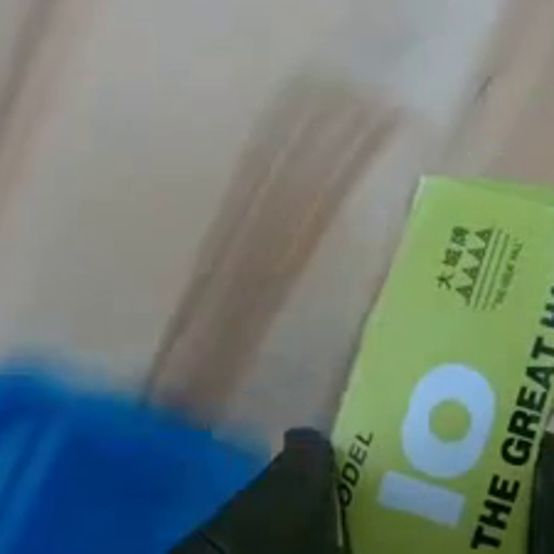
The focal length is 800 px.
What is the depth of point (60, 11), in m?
0.20
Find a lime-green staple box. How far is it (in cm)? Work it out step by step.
Location: (510, 247)
Edge pixels: (359, 350), (552, 409)
Apparent size = √((552 − 359)² + (409 − 350)²) = 202 px
Real size ≈ 2.5 cm
Depth = focal length × real size / apparent size = 800 × 2.5 / 202 = 9.9 cm
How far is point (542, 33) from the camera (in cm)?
21.6
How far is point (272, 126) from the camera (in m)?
0.21
